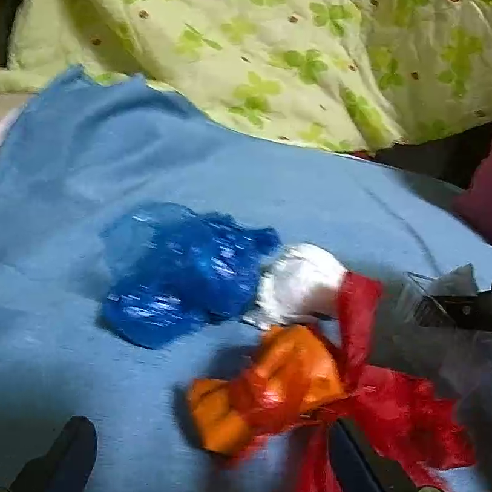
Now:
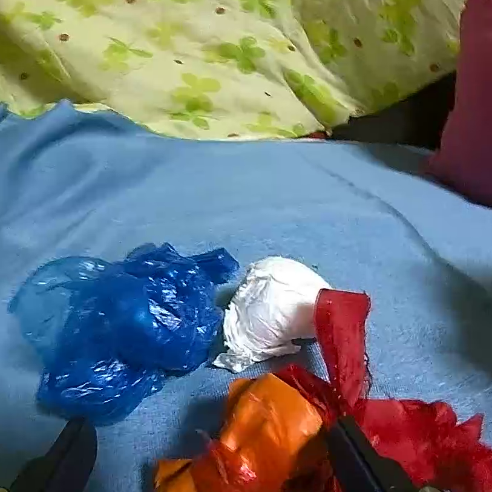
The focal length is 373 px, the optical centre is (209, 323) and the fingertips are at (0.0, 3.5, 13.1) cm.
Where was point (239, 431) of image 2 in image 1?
[271, 364]
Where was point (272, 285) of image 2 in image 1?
[305, 265]
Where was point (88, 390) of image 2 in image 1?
[149, 312]
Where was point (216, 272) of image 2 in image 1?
[262, 245]
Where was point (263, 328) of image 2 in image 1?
[291, 297]
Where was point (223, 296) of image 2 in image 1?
[264, 266]
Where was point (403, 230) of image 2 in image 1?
[420, 251]
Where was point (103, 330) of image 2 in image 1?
[172, 268]
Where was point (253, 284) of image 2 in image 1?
[290, 261]
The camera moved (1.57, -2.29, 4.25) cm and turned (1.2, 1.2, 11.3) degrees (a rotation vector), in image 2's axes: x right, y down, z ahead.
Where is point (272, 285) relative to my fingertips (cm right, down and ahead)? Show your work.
Match in image 1: (305, 265)
Lens distortion: too large to triangulate
Depth ≈ 17.9 cm
Right of the camera = (x − centre x) × depth / focal length = (272 − 209) × 17.9 / 373 = 3.0 cm
Down from the camera = (y − centre y) × depth / focal length = (285 − 323) × 17.9 / 373 = -1.8 cm
From the fingertips = (right, down, depth) − fingertips = (3.0, -1.8, 17.9) − (0.0, 3.5, 13.1) = (3.0, -5.3, 4.8) cm
Between the fingers? no
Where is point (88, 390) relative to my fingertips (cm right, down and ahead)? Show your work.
Match in image 1: (149, 312)
Lens distortion: small
Without the rotation = (149, 312) rotated by (-1.2, -1.2, -11.3) degrees = (141, 333)
Parallax in y = 333 − 390 = -57 px
Pixels from centre = 333 − 323 = 10 px
Depth = (focal length × move down − pixels from centre × move ahead) / parallax = (373 × (-2.29) − 10 × 4.25) / (-57) = (-854.17 − 42.5) / (-57) = -896.67 / (-57) = 15.7 cm
Right of the camera ≈ -5.3 cm
Down from the camera ≈ 2.9 cm
From the fingertips = (right, down, depth) − fingertips = (-5.3, 2.9, 15.7) − (0.0, 3.5, 13.1) = (-5.3, -0.6, 2.6) cm
Between the fingers? no
